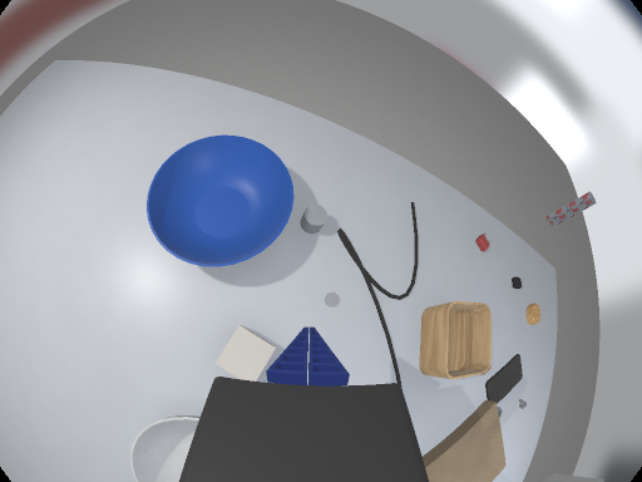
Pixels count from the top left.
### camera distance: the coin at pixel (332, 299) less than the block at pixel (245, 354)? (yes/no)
no

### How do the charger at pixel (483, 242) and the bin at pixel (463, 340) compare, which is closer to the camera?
the bin

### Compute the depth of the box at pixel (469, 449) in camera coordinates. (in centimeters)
25.9 centimeters

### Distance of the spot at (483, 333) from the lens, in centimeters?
32.6 centimeters

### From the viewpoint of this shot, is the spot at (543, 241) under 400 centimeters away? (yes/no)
yes

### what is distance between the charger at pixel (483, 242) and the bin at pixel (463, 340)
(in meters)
0.209 meters

